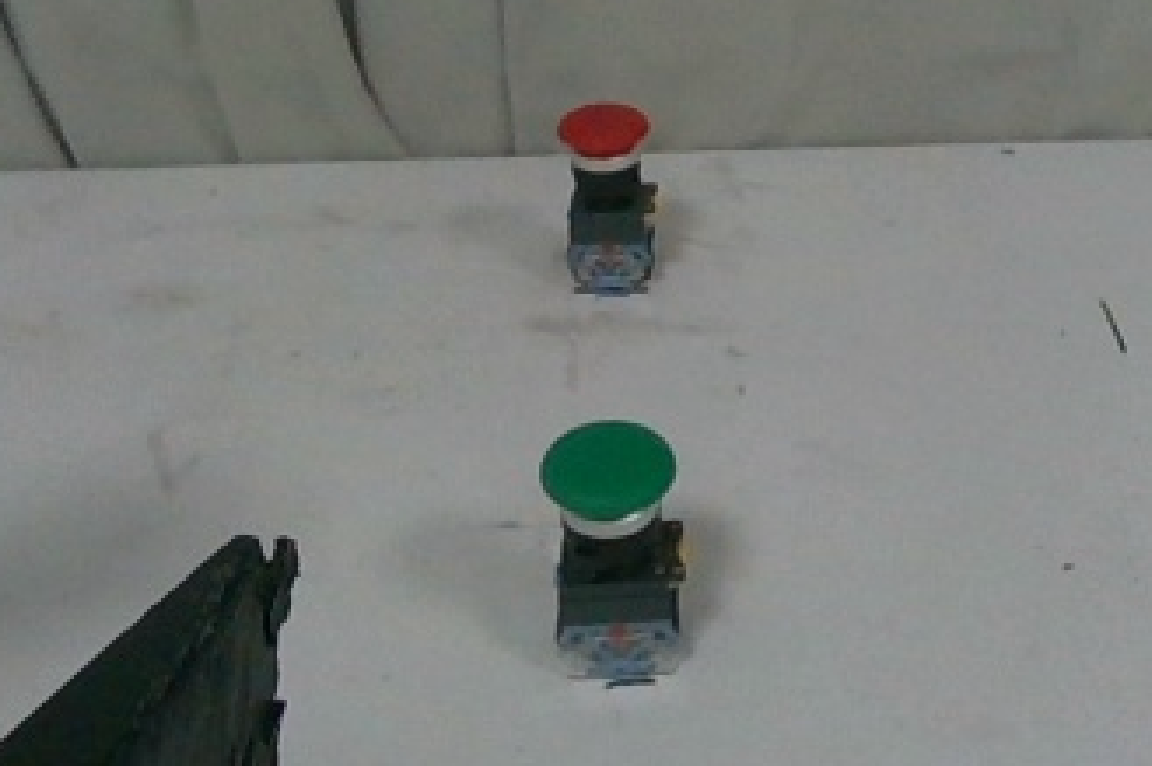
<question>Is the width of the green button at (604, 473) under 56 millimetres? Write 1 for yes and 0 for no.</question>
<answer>1</answer>
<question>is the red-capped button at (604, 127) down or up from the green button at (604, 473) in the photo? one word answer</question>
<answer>up</answer>
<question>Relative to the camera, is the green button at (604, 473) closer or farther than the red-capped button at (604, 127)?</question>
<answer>closer</answer>
